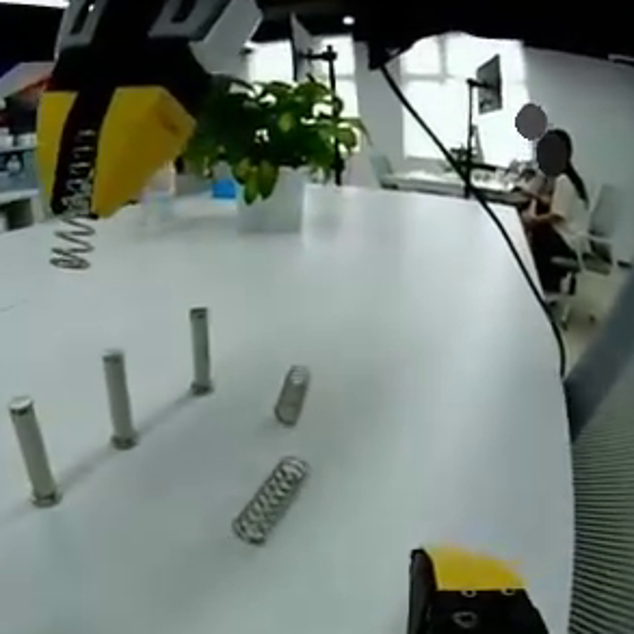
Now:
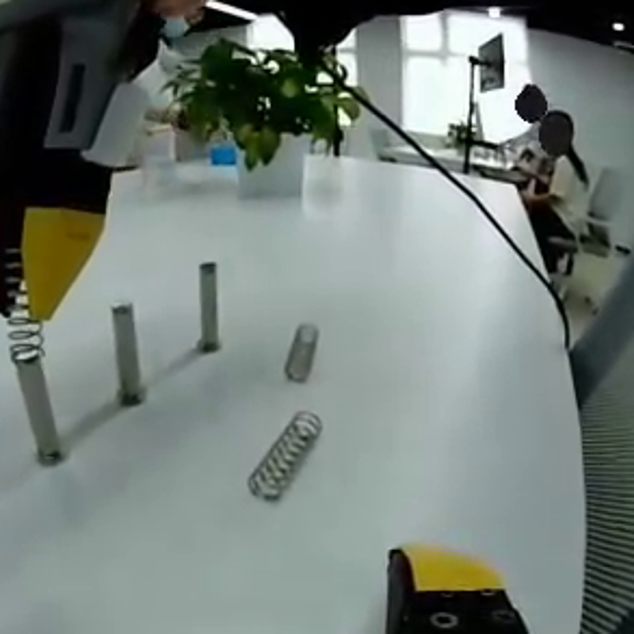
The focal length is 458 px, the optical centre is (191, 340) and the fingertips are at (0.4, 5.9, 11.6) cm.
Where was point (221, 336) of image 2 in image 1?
[214, 377]
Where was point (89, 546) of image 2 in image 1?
[80, 584]
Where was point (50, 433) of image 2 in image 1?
[45, 476]
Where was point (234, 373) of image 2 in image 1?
[226, 414]
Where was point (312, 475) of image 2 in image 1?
[298, 517]
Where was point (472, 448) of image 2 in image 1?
[461, 486]
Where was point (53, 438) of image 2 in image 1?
[47, 480]
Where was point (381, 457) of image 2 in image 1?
[369, 498]
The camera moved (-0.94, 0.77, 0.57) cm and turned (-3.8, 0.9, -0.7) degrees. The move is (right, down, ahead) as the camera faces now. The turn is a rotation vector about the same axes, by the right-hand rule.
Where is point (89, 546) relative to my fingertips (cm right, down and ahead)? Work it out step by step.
Match in image 1: (80, 584)
Lens distortion: too large to triangulate
Estimated depth ≈ 16.6 cm
Right of the camera ≈ -4.0 cm
Down from the camera ≈ 8.2 cm
From the fingertips = (right, down, depth) - fingertips = (-4.0, 8.2, 16.6) - (0.4, 5.9, 11.6) = (-4.4, 2.3, 5.0) cm
If I closed now, would that point be between the fingertips? no
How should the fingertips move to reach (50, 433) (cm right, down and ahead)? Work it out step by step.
Match in image 1: (45, 476)
Lens distortion: too large to triangulate
Estimated depth ≈ 20.6 cm
Right of the camera ≈ -6.6 cm
Down from the camera ≈ 4.4 cm
From the fingertips = (right, down, depth) - fingertips = (-6.6, 4.4, 20.6) - (0.4, 5.9, 11.6) = (-7.0, -1.5, 9.0) cm
If I closed now, would that point be between the fingertips? no
